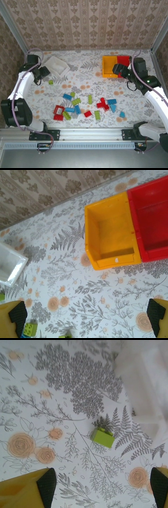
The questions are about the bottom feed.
[request] In tool terms, how much left/right and up/down until the tool tip points at the white bin at (166, 385)?
[reply] About 13.0 centimeters right and 2.2 centimeters up.
[request] What is the forward (approach-axis) distance from the jaw tips to the white bin at (166, 385)?
[reply] 21.3 centimeters from the fingertips.
